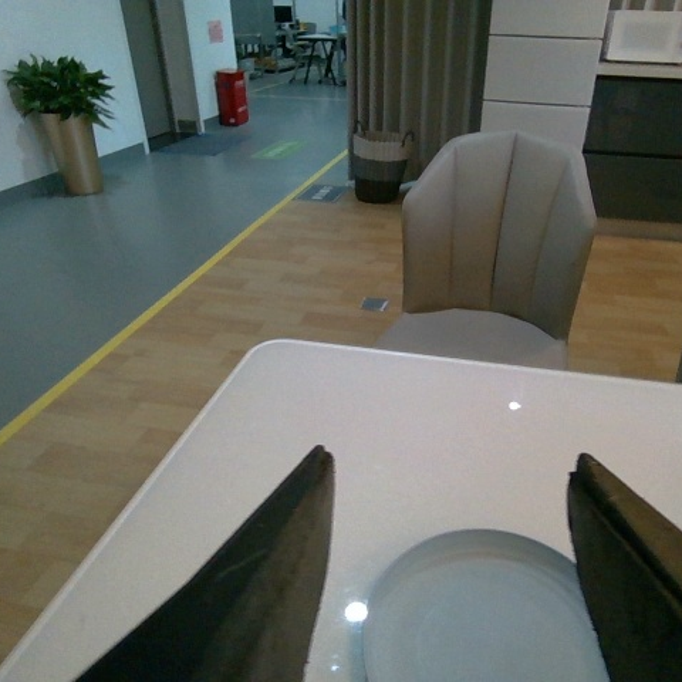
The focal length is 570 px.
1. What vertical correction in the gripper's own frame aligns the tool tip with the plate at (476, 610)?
34.7 centimetres down.
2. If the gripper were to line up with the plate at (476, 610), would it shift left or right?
Right.
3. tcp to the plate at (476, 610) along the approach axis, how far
21.6 centimetres.
